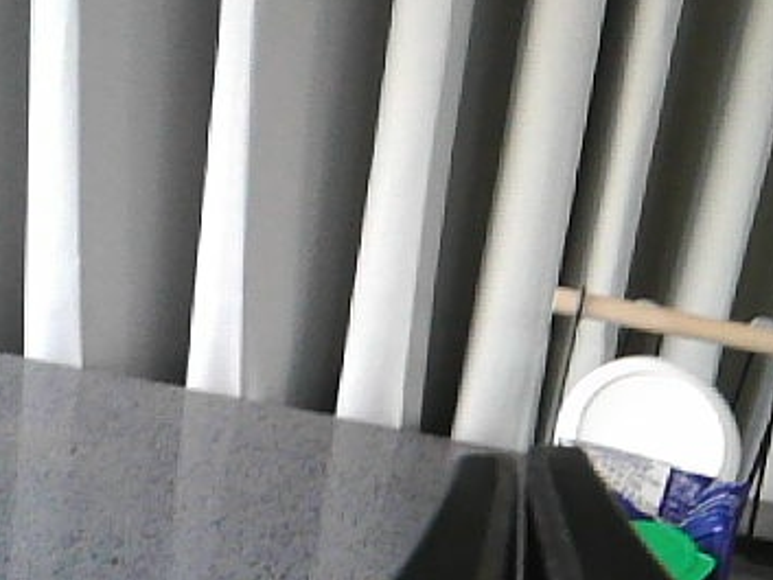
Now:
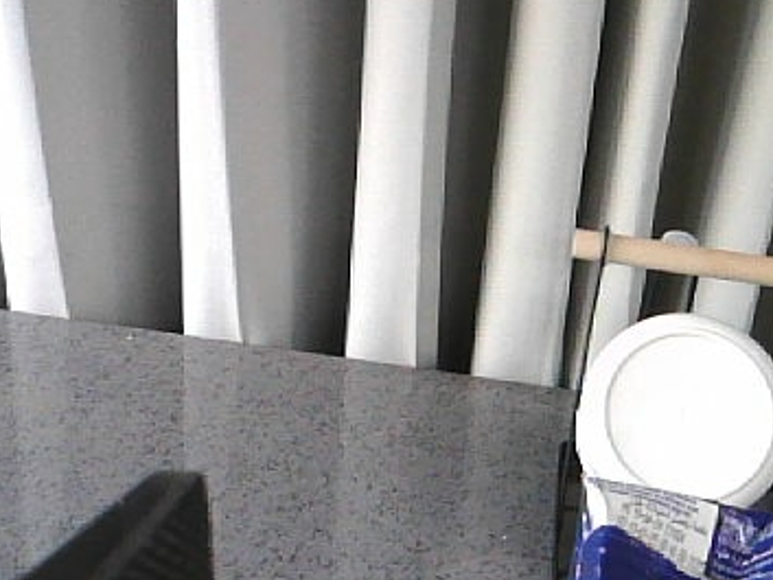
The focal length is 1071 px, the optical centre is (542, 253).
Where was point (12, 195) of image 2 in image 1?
[45, 247]
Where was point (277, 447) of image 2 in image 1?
[271, 485]
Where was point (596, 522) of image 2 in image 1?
hidden
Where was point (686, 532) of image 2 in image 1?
[643, 484]
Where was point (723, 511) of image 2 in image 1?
[674, 472]
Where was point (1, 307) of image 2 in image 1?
[19, 351]
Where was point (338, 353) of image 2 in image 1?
[330, 408]
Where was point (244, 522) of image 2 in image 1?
[239, 544]
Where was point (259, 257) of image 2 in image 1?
[265, 315]
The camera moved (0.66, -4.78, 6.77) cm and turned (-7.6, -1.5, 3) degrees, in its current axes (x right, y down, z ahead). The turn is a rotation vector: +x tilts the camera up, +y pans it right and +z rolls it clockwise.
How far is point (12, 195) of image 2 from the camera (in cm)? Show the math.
In image 1: (45, 247)
Lens distortion: small
Corrected for the turn = (45, 247) rotated by (7.6, 1.5, -3) degrees = (72, 130)
Shift in y = 130 − 195 = -65 px
Pixels from centre = 130 − 253 = -123 px
Depth = (focal length × move down − pixels from centre × move ahead) / shift = (1071 × (-4.78) − (-123) × 6.77) / (-65) = (-5119.38 − (-832.71)) / (-65) = -4286.67 / (-65) = 65.9 cm
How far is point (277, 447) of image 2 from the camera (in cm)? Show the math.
In image 1: (271, 485)
Lens distortion: small
Corrected for the turn = (271, 485) rotated by (7.6, 1.5, -3) degrees = (314, 351)
Shift in y = 351 − 447 = -96 px
Pixels from centre = 351 − 253 = 98 px
Depth = (focal length × move down − pixels from centre × move ahead) / shift = (1071 × (-4.78) − 98 × 6.77) / (-96) = (-5119.38 − 663.46) / (-96) = -5782.84 / (-96) = 60.2 cm
